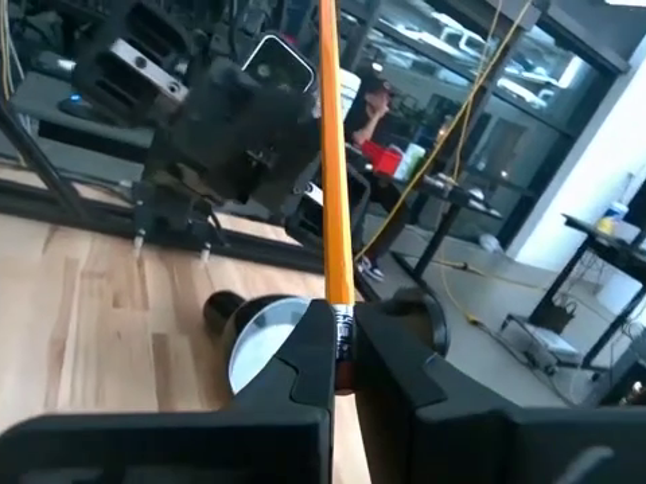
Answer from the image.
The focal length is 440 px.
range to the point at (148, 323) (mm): 519
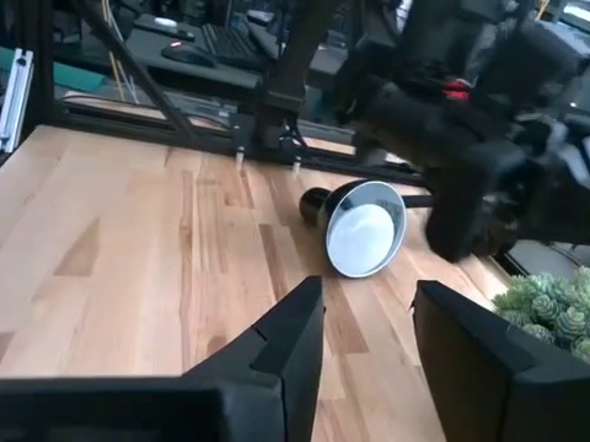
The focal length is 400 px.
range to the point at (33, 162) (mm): 559
